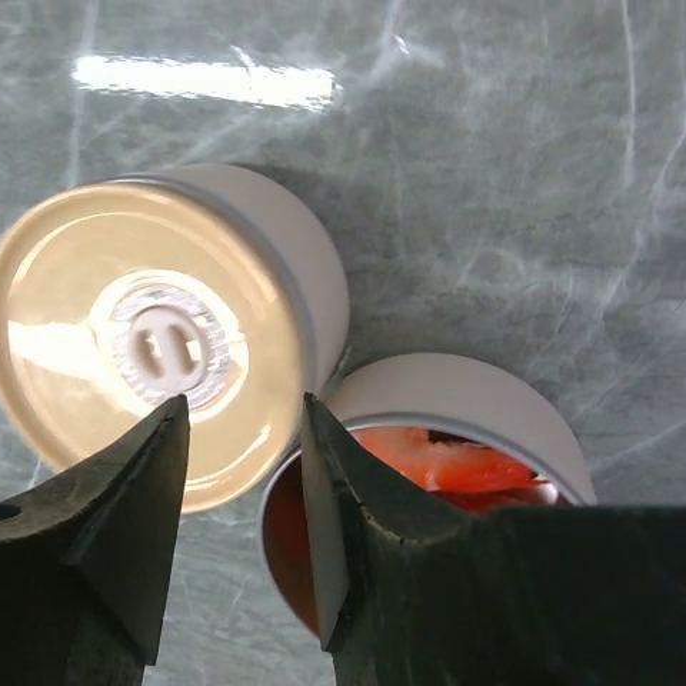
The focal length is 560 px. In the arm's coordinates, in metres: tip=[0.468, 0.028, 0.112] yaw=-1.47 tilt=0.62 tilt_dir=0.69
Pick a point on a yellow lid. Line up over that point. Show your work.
Yellow lid: pixel (126, 300)
Where the gripper would land: (276, 372)
Error right in the picture ≈ -0.054 m
Error up in the picture ≈ 0.016 m
Picture right, in the arm's axes = (cos(yaw), sin(yaw)) = (cos(-1.47), sin(-1.47)) = (0.101, -0.995)
Picture up, in the arm's axes = (-sin(yaw), cos(yaw)) = (0.995, 0.101)
Move = error right × picture right + error up × picture up = -0.054 × (0.101, -0.995) + 0.016 × (0.995, 0.101) = (0.010, 0.055) m
Target = tip + move = (0.468, 0.028) + (0.010, 0.055) = (0.478, 0.083) m
Length of the move = √(0.010² + 0.055²) = 0.056 m
Lined up before moving (within 0.02 m)? 0.056 ≥ 0.02, so no
